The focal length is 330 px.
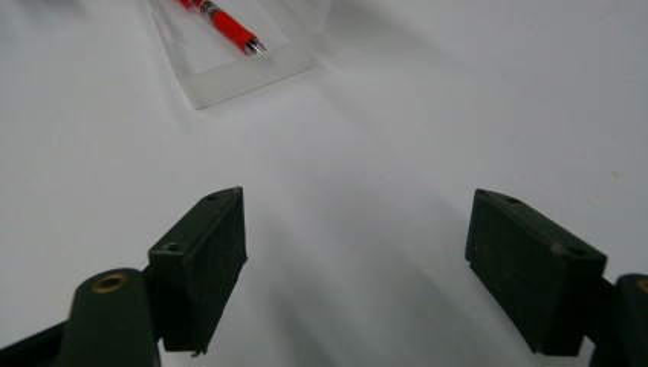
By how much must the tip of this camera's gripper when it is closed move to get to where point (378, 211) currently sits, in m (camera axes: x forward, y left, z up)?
(0.021, -0.013, -0.003)

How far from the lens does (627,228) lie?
12.5 centimetres

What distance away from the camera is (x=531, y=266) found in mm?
73

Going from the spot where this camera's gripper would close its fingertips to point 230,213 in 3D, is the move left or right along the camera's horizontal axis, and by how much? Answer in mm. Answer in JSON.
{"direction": "left", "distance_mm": 32}

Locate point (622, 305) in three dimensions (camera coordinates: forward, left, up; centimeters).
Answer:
(6.0, -5.5, -2.2)

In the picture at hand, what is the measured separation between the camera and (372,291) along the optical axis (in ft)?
0.38

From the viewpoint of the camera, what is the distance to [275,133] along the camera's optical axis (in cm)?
16.0

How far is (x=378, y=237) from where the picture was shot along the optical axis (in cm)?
12.8

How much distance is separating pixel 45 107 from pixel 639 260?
285mm

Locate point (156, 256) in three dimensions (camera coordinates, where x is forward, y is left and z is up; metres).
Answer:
(0.062, 0.031, -0.013)

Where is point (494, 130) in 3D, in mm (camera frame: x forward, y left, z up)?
(154, -80, 25)

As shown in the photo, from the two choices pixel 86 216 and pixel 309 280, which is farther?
pixel 86 216

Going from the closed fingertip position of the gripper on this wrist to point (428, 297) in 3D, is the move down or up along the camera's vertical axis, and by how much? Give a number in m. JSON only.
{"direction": "down", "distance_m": 0.031}

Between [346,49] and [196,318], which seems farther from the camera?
[346,49]

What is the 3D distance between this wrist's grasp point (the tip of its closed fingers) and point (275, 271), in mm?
37

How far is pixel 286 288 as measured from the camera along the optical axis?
119 millimetres

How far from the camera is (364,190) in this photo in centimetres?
13.9

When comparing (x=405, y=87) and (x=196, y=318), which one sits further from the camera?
(x=405, y=87)

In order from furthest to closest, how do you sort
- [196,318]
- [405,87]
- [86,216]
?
[405,87], [86,216], [196,318]

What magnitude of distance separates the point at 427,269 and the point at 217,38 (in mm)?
182

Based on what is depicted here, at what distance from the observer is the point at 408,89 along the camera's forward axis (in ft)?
0.56

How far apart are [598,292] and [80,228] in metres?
0.17

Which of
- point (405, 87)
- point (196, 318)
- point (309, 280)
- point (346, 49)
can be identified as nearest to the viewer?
point (196, 318)

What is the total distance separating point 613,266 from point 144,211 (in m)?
0.18

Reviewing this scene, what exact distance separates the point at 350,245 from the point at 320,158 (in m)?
0.04

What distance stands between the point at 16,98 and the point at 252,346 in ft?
0.66

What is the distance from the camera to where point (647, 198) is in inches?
5.19
